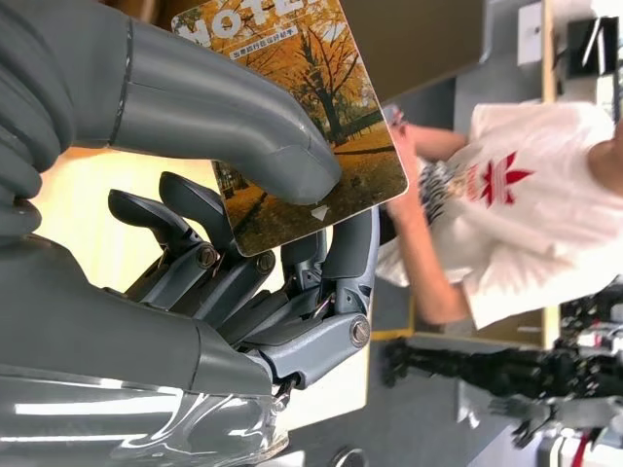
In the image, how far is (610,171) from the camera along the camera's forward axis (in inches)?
28.82

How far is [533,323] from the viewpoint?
2332 millimetres

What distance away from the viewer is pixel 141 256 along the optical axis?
360 mm

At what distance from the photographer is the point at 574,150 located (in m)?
0.786

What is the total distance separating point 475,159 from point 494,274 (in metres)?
0.279

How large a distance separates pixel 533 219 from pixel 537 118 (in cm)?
22.8

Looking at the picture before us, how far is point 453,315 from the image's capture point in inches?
32.13

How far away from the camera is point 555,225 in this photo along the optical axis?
30.54 inches

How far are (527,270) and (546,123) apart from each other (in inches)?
12.56

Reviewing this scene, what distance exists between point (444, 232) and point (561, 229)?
0.776 feet

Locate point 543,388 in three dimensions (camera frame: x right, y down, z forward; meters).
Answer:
(0.991, 0.662, 1.725)

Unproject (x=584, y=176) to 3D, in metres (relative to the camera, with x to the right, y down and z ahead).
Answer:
(0.517, -0.108, 0.767)

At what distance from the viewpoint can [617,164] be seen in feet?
2.372

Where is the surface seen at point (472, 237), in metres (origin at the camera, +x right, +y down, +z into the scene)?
(0.345, 0.009, 0.880)

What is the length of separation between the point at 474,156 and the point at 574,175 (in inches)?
8.38

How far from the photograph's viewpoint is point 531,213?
80.8 cm

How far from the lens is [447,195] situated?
0.944 metres
